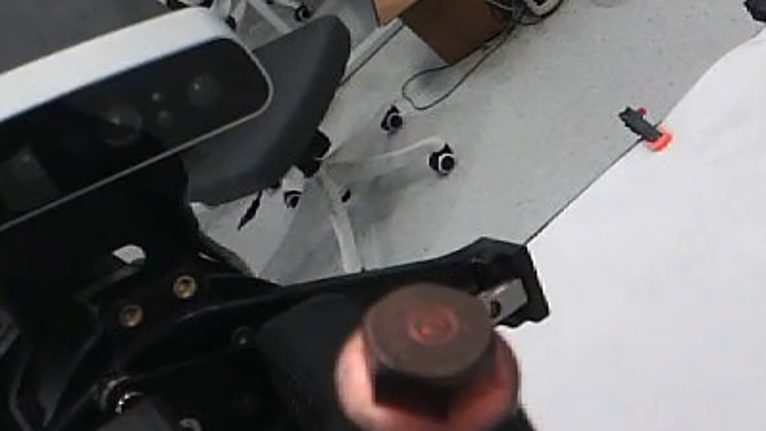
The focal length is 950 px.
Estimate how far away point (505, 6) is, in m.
2.640
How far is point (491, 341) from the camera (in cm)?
10.4
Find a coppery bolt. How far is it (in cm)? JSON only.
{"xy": [428, 333], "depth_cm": 10.3}
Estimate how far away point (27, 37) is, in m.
2.401
